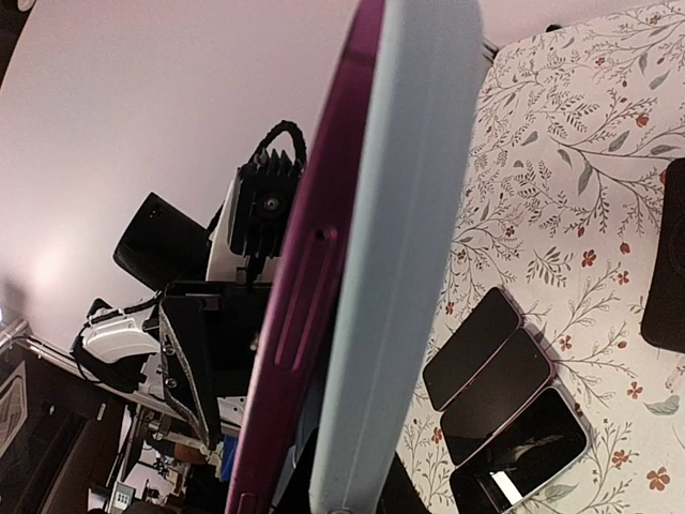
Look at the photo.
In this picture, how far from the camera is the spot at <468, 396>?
34.5 centimeters
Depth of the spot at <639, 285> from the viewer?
22.0 centimeters
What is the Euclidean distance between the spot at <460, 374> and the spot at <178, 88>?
65.2 centimeters
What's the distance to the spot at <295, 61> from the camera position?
60.6 centimeters
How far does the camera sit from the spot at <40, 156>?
55.3 centimeters
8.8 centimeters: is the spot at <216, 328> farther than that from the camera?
yes
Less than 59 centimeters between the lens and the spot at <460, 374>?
yes
